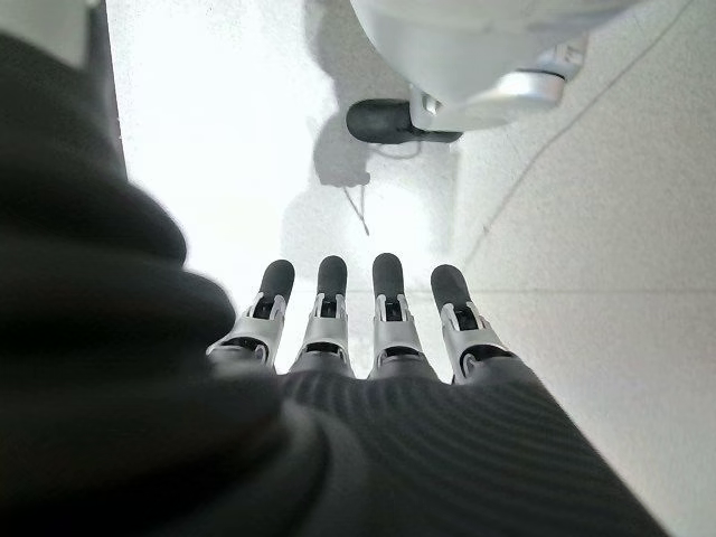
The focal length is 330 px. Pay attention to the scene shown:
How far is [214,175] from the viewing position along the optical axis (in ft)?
1.656

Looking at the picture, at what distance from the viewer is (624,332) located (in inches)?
18.47

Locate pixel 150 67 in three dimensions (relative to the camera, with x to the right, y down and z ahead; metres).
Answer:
(-0.261, -0.294, 0.482)

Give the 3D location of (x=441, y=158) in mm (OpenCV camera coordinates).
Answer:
(155, -155, 463)

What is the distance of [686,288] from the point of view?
0.448 metres

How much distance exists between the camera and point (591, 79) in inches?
16.67

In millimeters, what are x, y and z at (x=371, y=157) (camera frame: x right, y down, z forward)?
(60, -161, 474)

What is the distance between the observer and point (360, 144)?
0.473m

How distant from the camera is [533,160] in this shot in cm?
44.8

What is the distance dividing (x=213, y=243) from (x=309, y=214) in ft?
0.533

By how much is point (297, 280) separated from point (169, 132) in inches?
11.50

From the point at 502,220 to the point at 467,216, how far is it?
4.9cm

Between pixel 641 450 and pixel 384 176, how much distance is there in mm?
572

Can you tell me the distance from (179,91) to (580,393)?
74.1 cm

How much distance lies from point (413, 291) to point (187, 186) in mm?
382

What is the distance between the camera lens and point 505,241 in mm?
470

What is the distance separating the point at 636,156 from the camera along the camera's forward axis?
43.0 cm

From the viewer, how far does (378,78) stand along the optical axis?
0.455 meters
